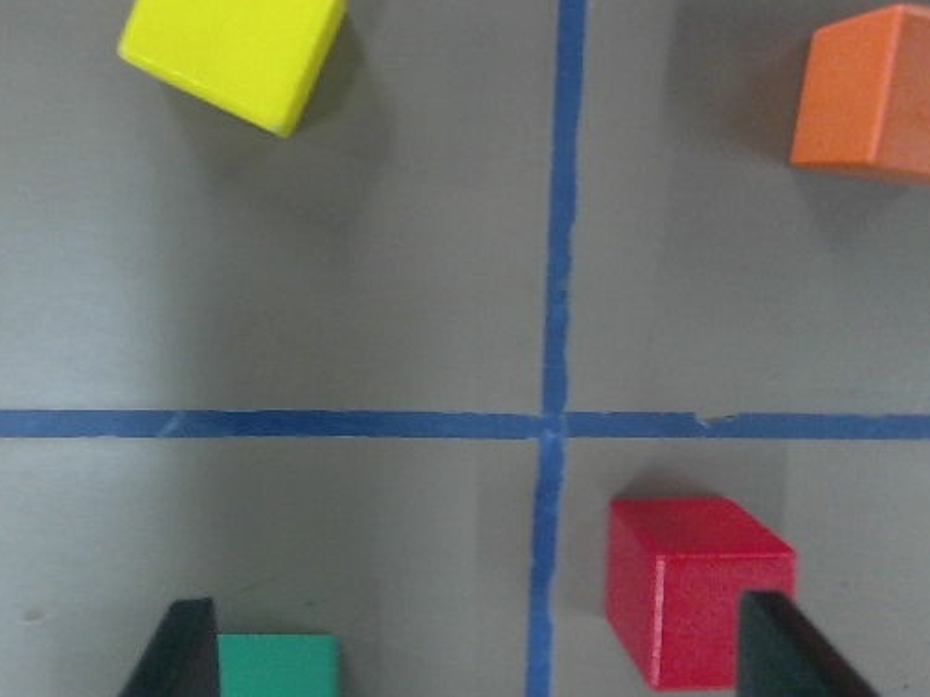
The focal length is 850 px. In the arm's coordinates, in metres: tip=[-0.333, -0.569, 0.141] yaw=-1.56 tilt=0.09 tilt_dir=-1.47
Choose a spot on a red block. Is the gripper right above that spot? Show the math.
Red block: at (682, 554)
Spot straight below the gripper: (405, 424)
Gap right in the image ≈ 0.087 m
Gap up in the image ≈ -0.037 m
Image right, in the arm's axes = (cos(yaw), sin(yaw)) = (cos(-1.56), sin(-1.56)) = (0.011, -1.000)
Image up, in the arm's axes = (-sin(yaw), cos(yaw)) = (1.000, 0.011)
Move = gap right × image right + gap up × image up = 0.087 × (0.011, -1.000) + (-0.037) × (1.000, 0.011) = (-0.036, -0.087) m
New position = tip + move = (-0.333, -0.569) + (-0.036, -0.087) = (-0.369, -0.656) m
Length of the move = √((-0.036)² + (-0.087)²) = 0.094 m
Lined up (within 0.02 m)? 0.094 ≥ 0.02, so no
